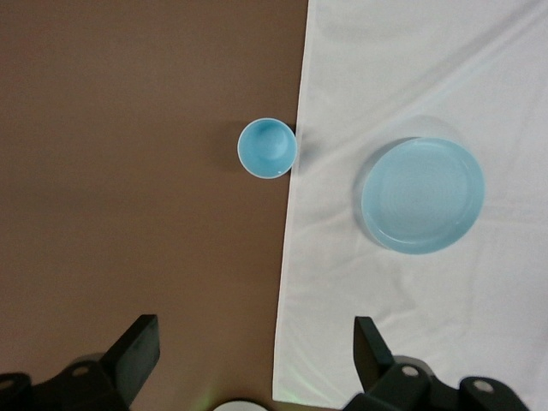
the plate near (x=423, y=194) horizontal side vs hand: Right.
forward distance from the gripper tips along the gripper's axis to the plate near (x=423, y=194): 354 millimetres.
the plate near (x=423, y=194) vertical misalignment, end effector frame: 54 millimetres up.
forward reach from the fingertips to the blue cup near (x=267, y=143): 320 millimetres.
